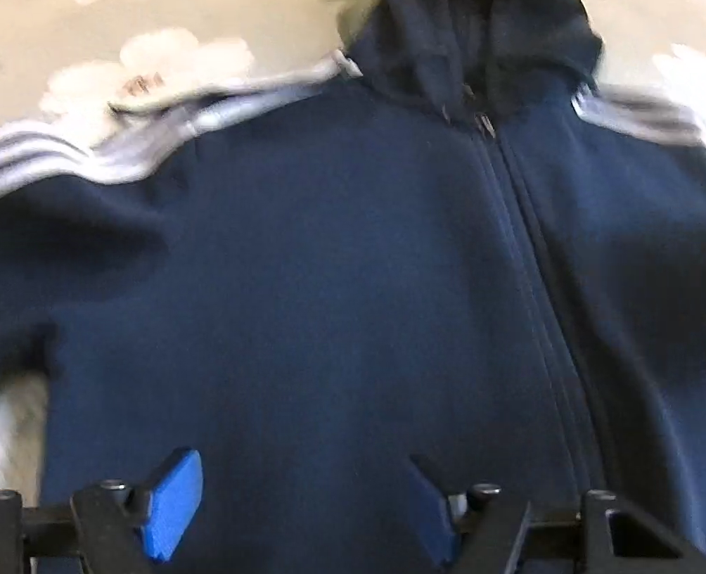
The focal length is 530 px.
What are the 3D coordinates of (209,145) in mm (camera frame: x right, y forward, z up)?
(-91, 326, 94)

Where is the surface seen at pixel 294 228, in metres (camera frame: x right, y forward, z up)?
(-0.032, 0.291, 0.033)

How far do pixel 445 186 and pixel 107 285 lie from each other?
204mm

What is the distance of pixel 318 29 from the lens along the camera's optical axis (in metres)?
0.465

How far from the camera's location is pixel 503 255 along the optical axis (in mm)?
285

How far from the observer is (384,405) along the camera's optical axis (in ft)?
0.762

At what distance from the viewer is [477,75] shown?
1.278 feet

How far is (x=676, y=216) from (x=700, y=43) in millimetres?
475

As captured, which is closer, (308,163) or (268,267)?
(268,267)

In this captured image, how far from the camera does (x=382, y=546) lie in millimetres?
195

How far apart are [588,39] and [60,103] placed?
451 millimetres

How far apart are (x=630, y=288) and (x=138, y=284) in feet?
0.901

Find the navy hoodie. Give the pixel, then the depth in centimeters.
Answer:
(343, 273), 27.4 centimeters

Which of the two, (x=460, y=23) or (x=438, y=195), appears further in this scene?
(x=460, y=23)

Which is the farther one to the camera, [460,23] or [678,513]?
[460,23]

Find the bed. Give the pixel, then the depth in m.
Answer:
(139,13), 0.497 m

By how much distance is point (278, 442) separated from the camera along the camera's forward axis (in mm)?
218

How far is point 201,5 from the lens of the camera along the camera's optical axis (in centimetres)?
50.3

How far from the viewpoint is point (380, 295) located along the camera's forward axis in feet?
0.876
